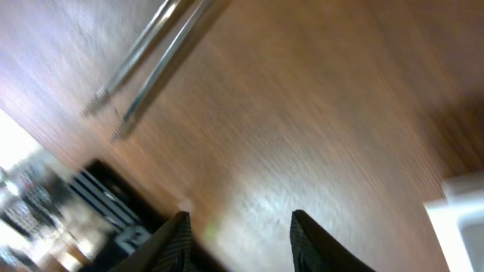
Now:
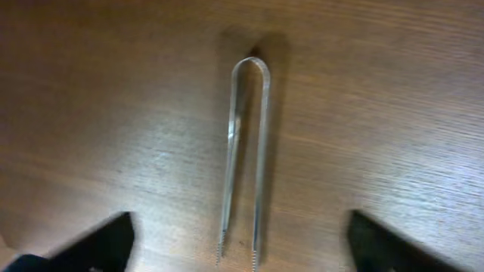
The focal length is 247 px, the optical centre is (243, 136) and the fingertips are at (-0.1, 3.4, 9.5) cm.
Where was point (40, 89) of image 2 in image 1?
out of view
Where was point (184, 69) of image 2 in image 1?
out of view
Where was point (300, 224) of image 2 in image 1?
[173, 123]
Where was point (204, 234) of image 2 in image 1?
[87, 82]
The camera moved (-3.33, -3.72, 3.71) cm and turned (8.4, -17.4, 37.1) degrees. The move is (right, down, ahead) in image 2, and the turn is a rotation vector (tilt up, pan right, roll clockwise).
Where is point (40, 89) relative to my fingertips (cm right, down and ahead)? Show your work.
In image 1: out of view, so can't triangulate
Depth ≈ 21.2 cm
Right of the camera ≈ -17.7 cm
Down from the camera ≈ -4.1 cm
From the fingertips = (right, down, depth) - fingertips = (-17.7, -4.1, 21.2) - (-0.1, 3.4, 9.5) = (-17.6, -7.5, 11.7) cm
Between the fingers? no
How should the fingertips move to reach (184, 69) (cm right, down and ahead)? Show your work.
In image 1: out of view, so can't triangulate
Depth ≈ 17.7 cm
Right of the camera = (x - centre x) · depth / focal length = (184 - 243) · 17.7 / 247 = -4.2 cm
Down from the camera = (y - centre y) · depth / focal length = (69 - 136) · 17.7 / 247 = -4.8 cm
From the fingertips = (right, down, depth) - fingertips = (-4.2, -4.8, 17.7) - (-0.1, 3.4, 9.5) = (-4.1, -8.2, 8.2) cm
Between the fingers? no
